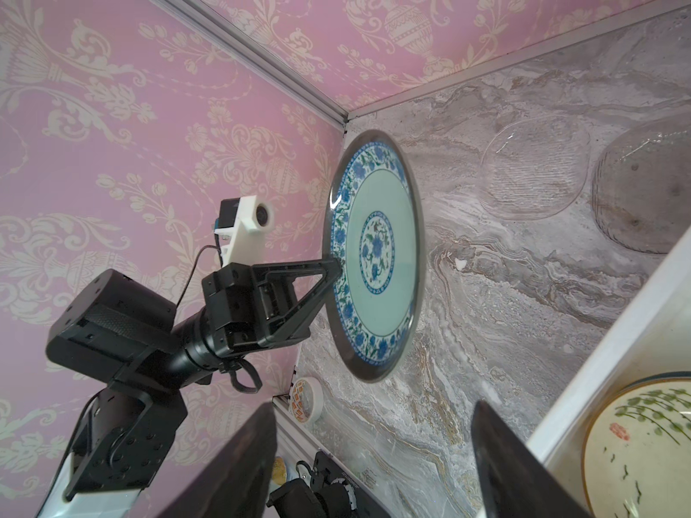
How far apart, point to point, are the spot at pixel (320, 446) and the spot at pixel (239, 404), in mm?
The spot at pixel (320, 446) and the spot at pixel (239, 404) are 235 mm apart.
Compare the spot at pixel (239, 404) with the spot at pixel (177, 261): which one is closer to the camera?
Comparing how far the spot at pixel (239, 404) and the spot at pixel (177, 261) are from the camera, the nearer is the spot at pixel (177, 261).
Which lies at a shorter distance from the camera: the spot at pixel (320, 446) or the spot at pixel (570, 194)?
Checking the spot at pixel (320, 446) against the spot at pixel (570, 194), the one with less depth is the spot at pixel (570, 194).
How far is the spot at pixel (159, 298) from me, looking through this camera, in mm?
Measured from the camera, the spot at pixel (159, 298) is 277 mm away.
What's the z-distance of the spot at pixel (29, 451) from the camera, in mm?
From the viewpoint of this photo, the spot at pixel (29, 451) is 516 mm away.
